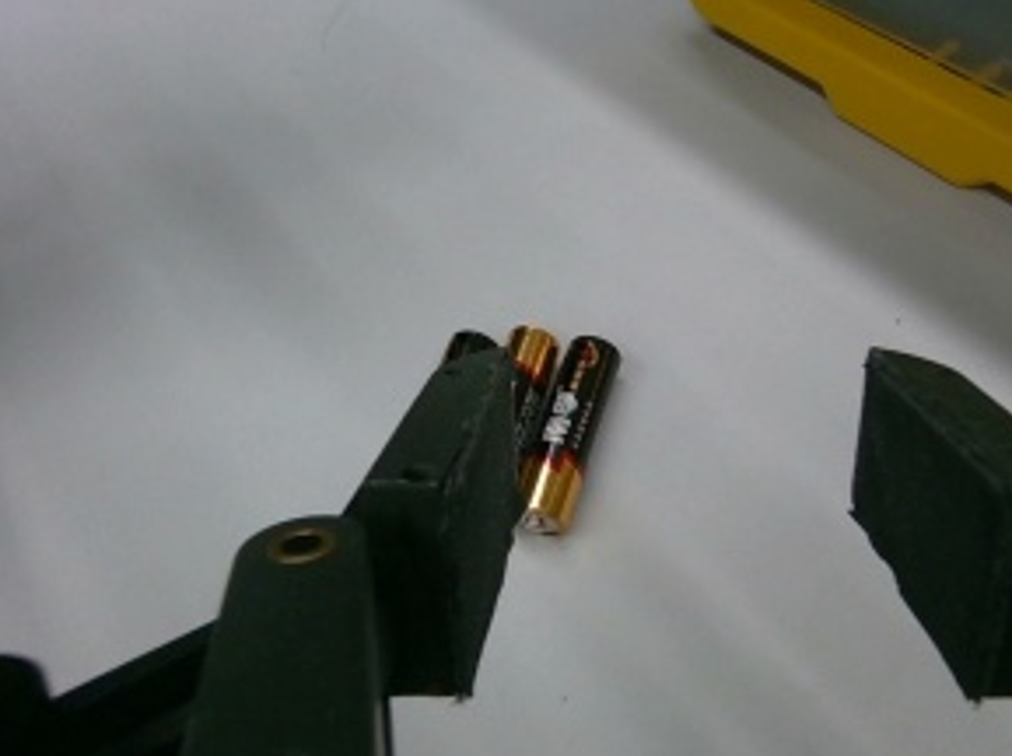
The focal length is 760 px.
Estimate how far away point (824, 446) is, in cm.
18.4
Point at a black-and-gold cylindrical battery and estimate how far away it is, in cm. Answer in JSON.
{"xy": [555, 463], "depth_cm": 17.4}
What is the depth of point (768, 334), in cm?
20.4
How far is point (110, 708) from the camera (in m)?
0.060
